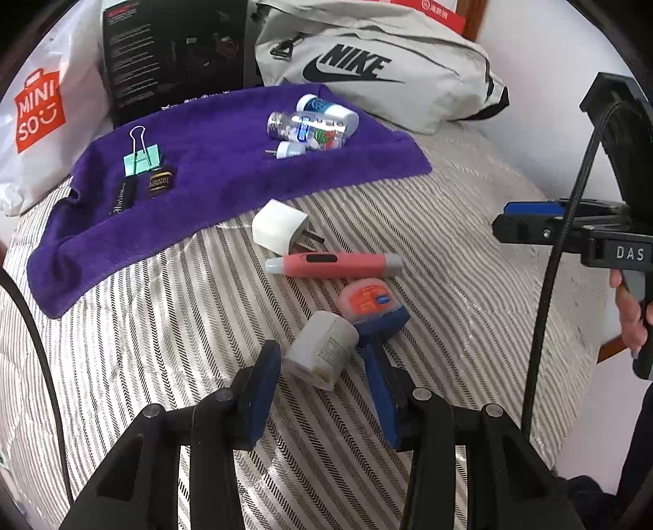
**Question:** From this vantage point, how far off is the grey Nike bag at [367, 69] (m)?
**Answer:** ~0.245 meters

**Question:** How much more depth does the small white cap at [287, 149] have than the white plug at [279, 230] (m)?
**Answer:** ~0.046 meters

**Question:** Depth order question: does the small white roll at [320, 349] come after the orange-and-blue lid at [365, 300] going away from the camera?
**Answer:** No

**Question:** Taking depth into account, what's the distance between the small white cap at [287, 149] and the grey Nike bag at [367, 69] (m)?
**Answer:** ~0.206 meters

**Question:** Determine the distance from the white plug at [279, 230] to the black tube at [122, 198]. Answer in m.
**Answer:** ~0.156 meters

**Question:** Depth estimate for the purple towel at [220, 179], please. Answer in m.
**Answer:** ~0.150 meters

**Question:** From the camera, how far is the blue-and-white jar at [326, 108] (m)?
**Answer:** ~0.234 meters

**Question:** In this image, which is closer: the spot at pixel [342, 88] or the dark brown tube at [160, 184]?
**Answer:** The dark brown tube at [160, 184]

